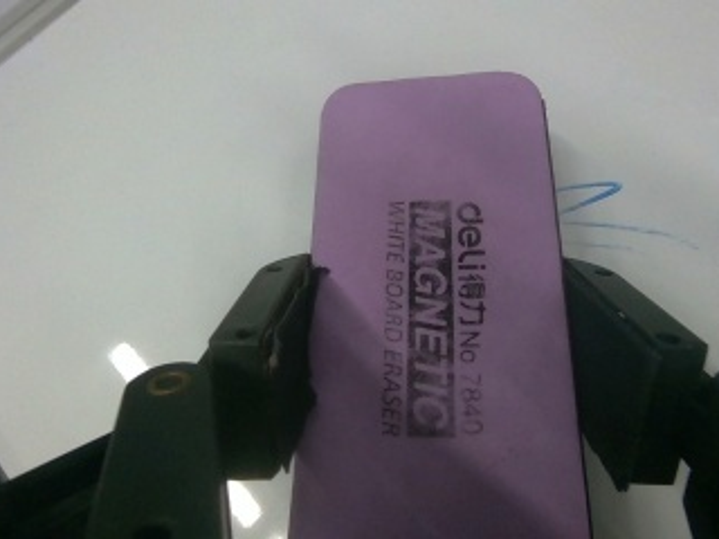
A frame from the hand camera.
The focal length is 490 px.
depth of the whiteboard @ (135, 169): 15.6 centimeters
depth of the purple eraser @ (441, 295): 8.1 centimeters
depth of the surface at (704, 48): 13.3 centimeters
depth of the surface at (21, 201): 16.0 centimeters
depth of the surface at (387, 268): 8.5 centimeters
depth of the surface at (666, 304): 11.2 centimeters
